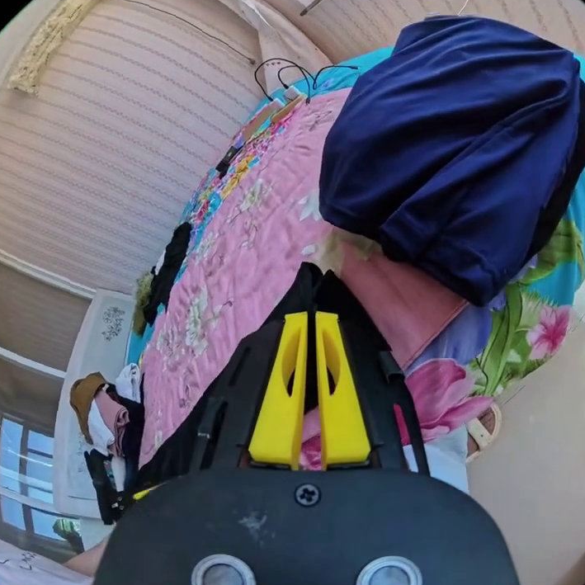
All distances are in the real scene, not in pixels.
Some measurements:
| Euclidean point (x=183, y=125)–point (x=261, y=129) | 1029 millimeters. |
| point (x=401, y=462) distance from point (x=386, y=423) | 13 millimeters. |
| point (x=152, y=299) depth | 1319 millimeters. |
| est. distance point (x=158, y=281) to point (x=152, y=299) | 120 millimeters. |
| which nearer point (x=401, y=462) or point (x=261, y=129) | Point (x=401, y=462). |
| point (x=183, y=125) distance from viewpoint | 1546 millimeters. |
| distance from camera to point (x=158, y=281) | 1349 millimeters. |
